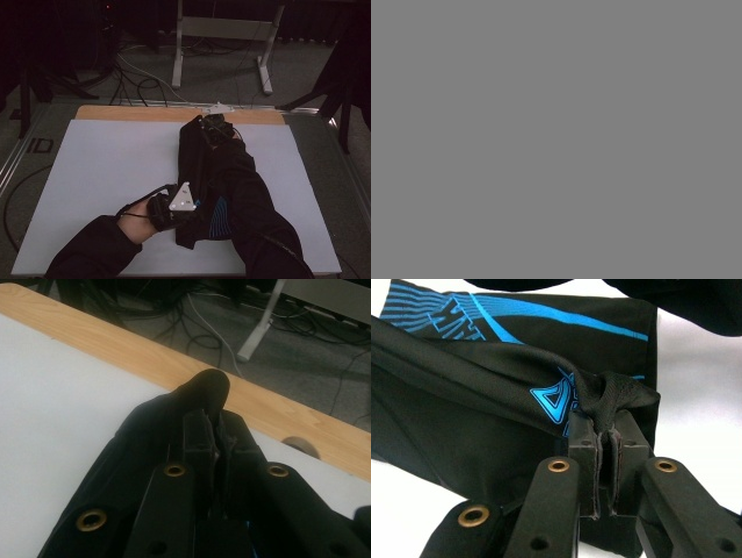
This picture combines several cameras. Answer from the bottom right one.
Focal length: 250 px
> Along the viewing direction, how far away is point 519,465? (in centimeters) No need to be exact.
20
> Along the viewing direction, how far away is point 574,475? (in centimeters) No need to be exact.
7
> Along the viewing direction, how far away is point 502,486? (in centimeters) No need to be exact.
20
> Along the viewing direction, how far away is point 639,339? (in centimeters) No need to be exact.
25
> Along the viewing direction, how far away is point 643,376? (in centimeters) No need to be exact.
23
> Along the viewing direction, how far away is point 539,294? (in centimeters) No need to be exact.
30
